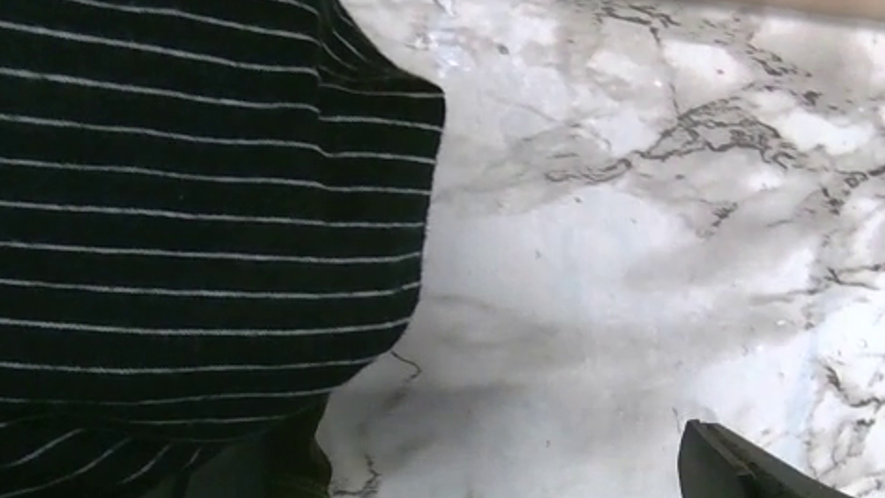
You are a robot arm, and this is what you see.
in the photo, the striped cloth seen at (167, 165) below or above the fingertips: above
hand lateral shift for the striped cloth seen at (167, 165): left by 4 cm
